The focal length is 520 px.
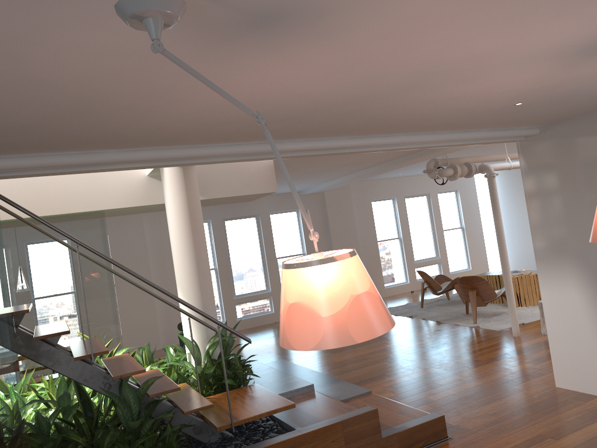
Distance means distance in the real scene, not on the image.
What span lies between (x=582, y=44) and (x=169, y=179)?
349cm

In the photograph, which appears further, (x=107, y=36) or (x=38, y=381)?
(x=38, y=381)

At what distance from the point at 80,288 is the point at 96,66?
3.97 metres

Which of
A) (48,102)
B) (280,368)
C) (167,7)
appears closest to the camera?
(167,7)

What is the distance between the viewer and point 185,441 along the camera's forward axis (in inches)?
147

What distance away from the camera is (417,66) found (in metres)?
2.24

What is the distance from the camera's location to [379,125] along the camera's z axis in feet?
11.2

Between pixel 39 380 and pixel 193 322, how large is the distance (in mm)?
1650

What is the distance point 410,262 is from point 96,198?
353 inches

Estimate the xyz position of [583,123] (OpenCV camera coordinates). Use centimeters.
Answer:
(231, -81, 418)

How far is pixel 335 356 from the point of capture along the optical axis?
7.17 meters

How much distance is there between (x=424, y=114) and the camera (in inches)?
128

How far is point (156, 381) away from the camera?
142 inches

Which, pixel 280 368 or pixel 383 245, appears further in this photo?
pixel 383 245

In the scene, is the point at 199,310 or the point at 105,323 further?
the point at 105,323

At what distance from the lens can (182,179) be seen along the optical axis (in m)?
4.75

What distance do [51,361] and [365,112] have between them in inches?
97.4

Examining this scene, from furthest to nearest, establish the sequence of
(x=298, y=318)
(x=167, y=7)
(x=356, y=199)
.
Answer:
(x=356, y=199)
(x=298, y=318)
(x=167, y=7)

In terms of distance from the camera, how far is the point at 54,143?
2619mm

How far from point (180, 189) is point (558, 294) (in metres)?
3.52

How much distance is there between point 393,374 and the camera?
19.3ft

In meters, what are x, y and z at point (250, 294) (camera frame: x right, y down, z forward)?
(-1.00, 1.48, 10.88)

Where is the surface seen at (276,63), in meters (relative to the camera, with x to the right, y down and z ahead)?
(-0.08, -0.60, 1.93)
